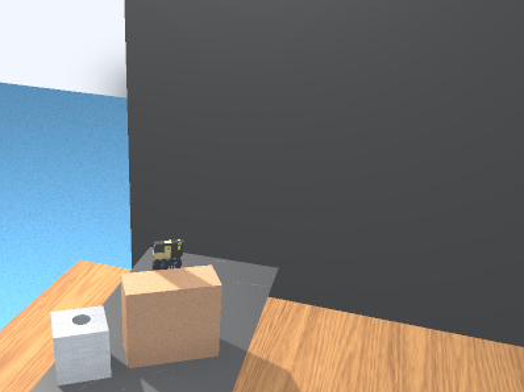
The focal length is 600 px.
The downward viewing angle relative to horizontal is 22°.
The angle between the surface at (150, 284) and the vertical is 90°.
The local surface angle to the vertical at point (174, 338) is 0°.
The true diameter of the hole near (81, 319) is 2.4 cm.
